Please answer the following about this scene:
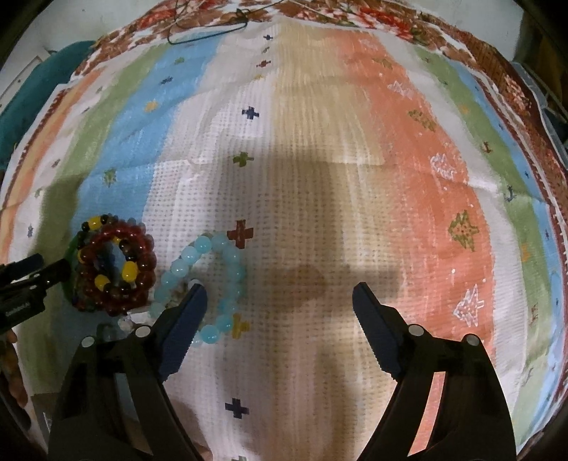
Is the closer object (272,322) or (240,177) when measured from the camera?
(272,322)

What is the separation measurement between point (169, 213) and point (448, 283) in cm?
22.2

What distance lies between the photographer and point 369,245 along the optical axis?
5.50 inches

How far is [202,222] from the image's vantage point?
144mm

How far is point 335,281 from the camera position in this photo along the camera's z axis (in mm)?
132

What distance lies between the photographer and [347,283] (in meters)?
0.132

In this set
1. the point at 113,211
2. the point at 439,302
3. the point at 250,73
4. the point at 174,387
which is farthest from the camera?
the point at 250,73

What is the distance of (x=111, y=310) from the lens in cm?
11.5

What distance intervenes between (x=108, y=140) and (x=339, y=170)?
266mm

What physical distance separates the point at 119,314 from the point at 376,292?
0.598 feet

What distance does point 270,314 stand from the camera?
0.124m

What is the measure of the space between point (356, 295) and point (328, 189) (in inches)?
3.16

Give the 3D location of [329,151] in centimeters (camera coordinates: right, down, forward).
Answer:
(3.7, -6.4, 16.5)

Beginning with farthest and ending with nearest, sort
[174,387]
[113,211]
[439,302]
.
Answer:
[113,211] > [439,302] > [174,387]

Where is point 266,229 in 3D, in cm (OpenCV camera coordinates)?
(-1.1, -0.2, 14.2)

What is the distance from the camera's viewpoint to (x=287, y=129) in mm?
173

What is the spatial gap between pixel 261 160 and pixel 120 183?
136mm

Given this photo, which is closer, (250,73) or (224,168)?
(224,168)

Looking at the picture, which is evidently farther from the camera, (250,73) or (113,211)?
(250,73)

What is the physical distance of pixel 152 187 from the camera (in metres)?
0.156

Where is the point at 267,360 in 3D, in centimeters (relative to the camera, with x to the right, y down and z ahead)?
(-0.9, 7.7, 11.4)

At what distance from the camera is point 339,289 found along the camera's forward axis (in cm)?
13.0

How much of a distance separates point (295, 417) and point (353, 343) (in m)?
0.062
